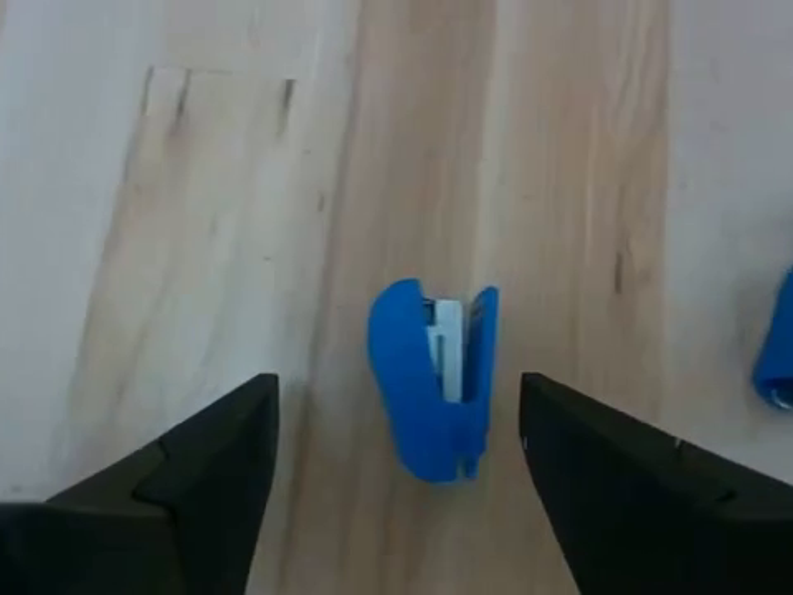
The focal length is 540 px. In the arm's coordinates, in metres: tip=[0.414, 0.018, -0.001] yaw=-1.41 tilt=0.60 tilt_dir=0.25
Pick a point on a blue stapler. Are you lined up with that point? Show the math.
Blue stapler: pixel (433, 369)
Where the gripper would land if it went straight down: (403, 396)
Offset right in the picture ≈ 0.006 m
Offset up in the picture ≈ 0.003 m
Picture right, in the arm's axes = (cos(yaw), sin(yaw)) = (cos(-1.41), sin(-1.41)) = (0.160, -0.987)
Picture up, in the arm's axes = (-sin(yaw), cos(yaw)) = (0.987, 0.160)
Move = offset right × picture right + offset up × picture up = 0.006 × (0.160, -0.987) + 0.003 × (0.987, 0.160) = (0.004, -0.005) m
Goal = tip + move = (0.414, 0.018) + (0.004, -0.005) = (0.418, 0.013) m
Length of the move = √(0.004² + (-0.005)²) = 0.006 m
Lined up (within 0.02 m)? 0.006 < 0.02, so yes
